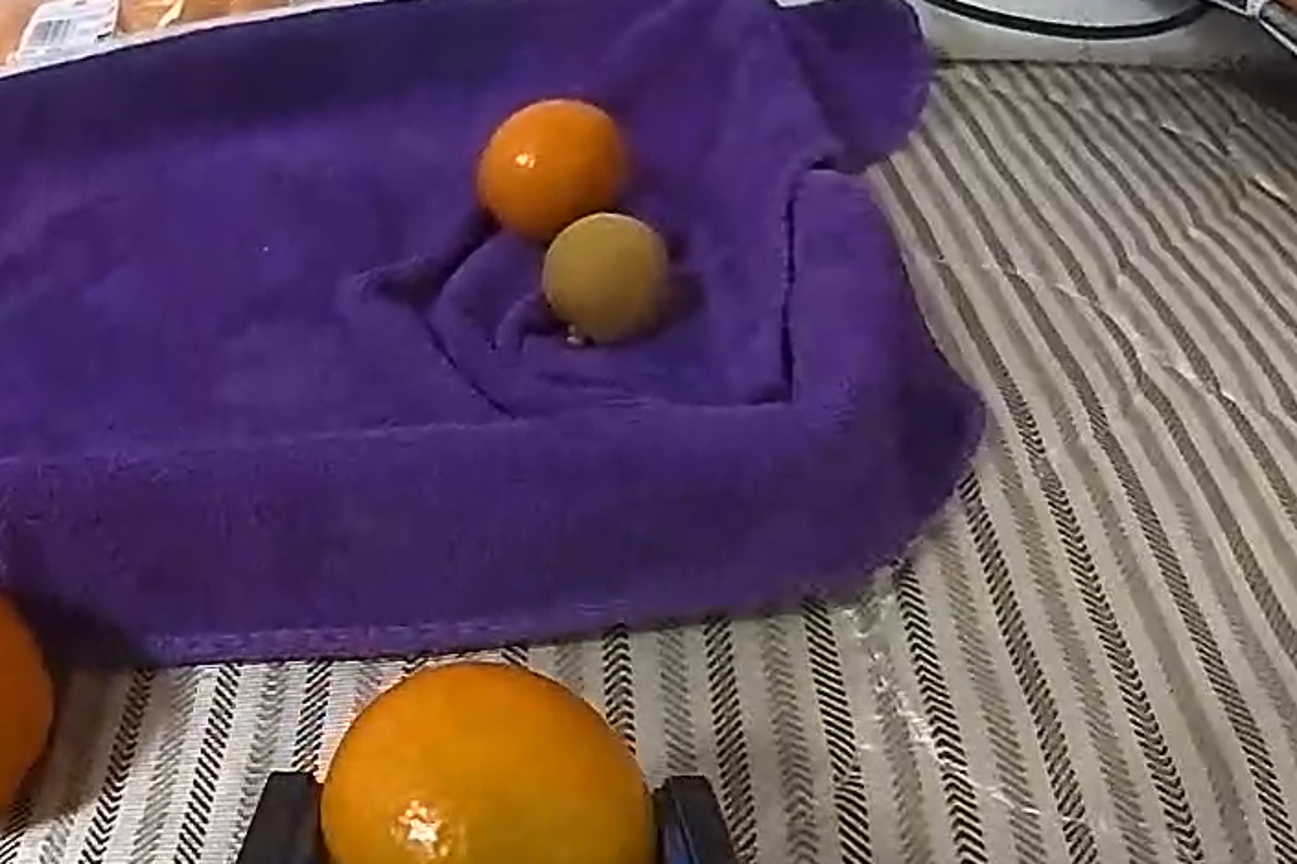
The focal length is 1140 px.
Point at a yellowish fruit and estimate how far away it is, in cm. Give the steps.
Pixel: (607, 277)
Edge pixels: (544, 299), (670, 257)
Span in pixels = sqrt((670 - 544)^2 + (299 - 257)^2) = 133 px
Physical span ≈ 2.5 cm
Distance = focal length * physical span / span in pixels = 1140 * 2.5 / 133 = 21.4 cm
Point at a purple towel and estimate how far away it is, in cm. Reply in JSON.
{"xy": [210, 373], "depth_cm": 23.7}
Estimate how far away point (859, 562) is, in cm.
16.5
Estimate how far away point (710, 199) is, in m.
0.231
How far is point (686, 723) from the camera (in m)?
0.163
